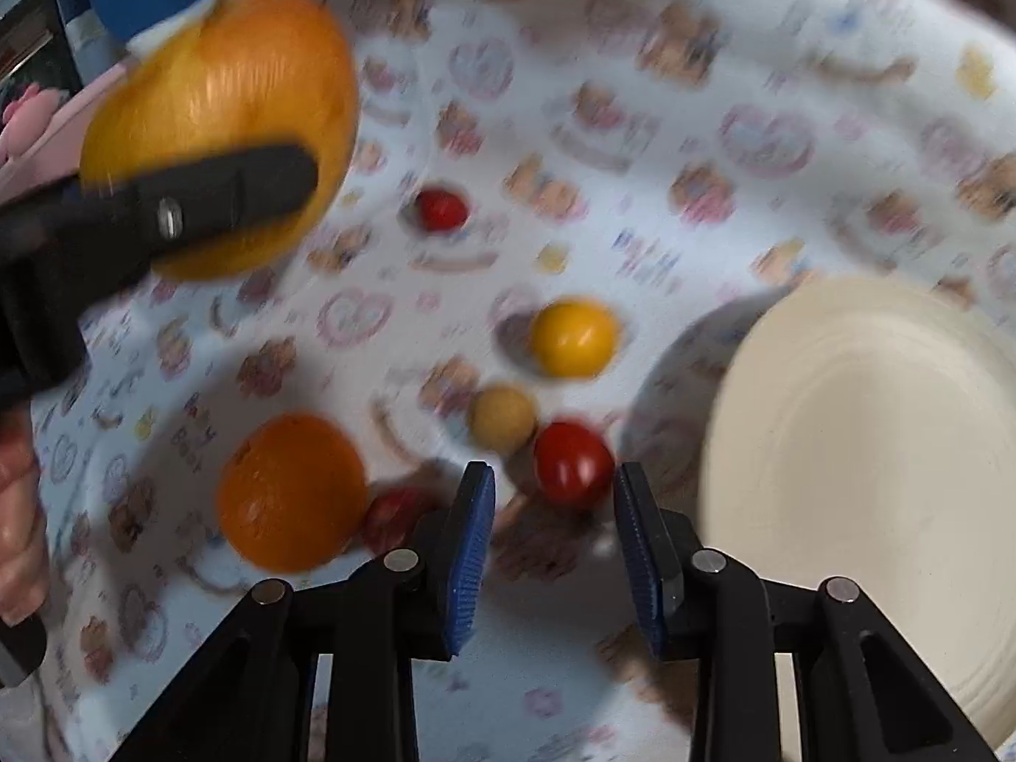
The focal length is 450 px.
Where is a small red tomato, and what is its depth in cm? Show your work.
Position in the image: (572, 462)
Edge pixels: (571, 512), (574, 419)
Size in pixels = √((574 − 571)² + (512 − 419)²) = 93 px
Physical size ≈ 2.7 cm
Distance from the camera = focal length × physical size ÷ size in pixels = 450 × 2.7 ÷ 93 = 13.1 cm
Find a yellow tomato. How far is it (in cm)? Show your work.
Position in the image: (575, 338)
Edge pixels: (529, 339), (620, 339)
Size in pixels = 620 − 529 = 91 px
Physical size ≈ 3.0 cm
Distance from the camera = focal length × physical size ÷ size in pixels = 450 × 3.0 ÷ 91 = 14.8 cm
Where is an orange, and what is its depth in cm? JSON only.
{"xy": [292, 490], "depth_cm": 9.6}
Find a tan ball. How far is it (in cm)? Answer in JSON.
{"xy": [502, 416], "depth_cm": 14.0}
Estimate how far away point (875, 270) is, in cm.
15.9
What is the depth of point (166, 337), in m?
0.180
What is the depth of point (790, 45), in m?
0.105
